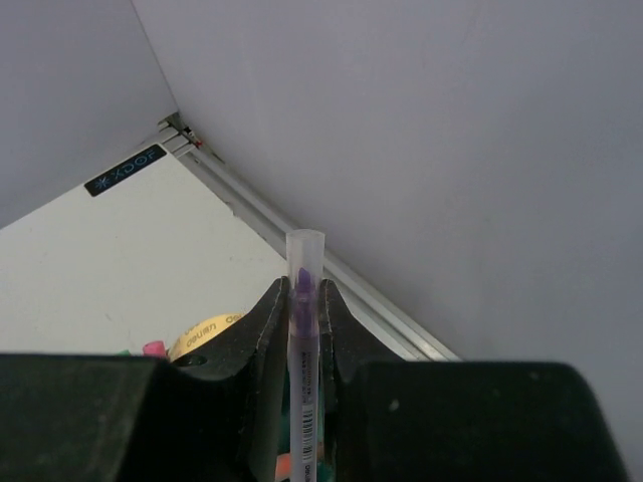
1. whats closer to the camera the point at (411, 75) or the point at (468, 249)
The point at (411, 75)
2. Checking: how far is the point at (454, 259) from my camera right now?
29.7 centimeters
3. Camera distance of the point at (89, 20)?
45.6 centimeters
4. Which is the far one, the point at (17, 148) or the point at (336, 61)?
The point at (17, 148)
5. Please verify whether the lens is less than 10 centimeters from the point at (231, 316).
No
